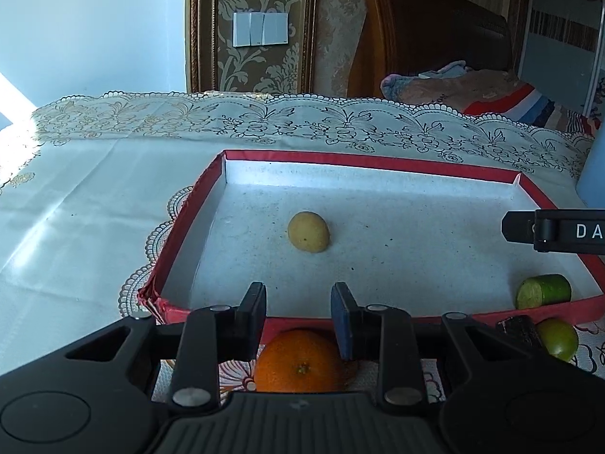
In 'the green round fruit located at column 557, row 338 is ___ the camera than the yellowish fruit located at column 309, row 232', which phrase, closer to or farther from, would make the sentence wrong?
Farther from.
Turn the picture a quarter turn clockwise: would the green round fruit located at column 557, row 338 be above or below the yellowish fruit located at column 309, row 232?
Below.
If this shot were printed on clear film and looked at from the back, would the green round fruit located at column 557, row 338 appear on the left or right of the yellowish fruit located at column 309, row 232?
Left.
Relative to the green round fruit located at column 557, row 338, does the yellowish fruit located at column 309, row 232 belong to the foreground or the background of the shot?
The background.
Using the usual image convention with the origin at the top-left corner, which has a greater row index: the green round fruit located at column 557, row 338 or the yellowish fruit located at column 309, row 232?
The green round fruit.
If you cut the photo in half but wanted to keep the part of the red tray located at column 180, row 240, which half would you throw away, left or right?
Right.
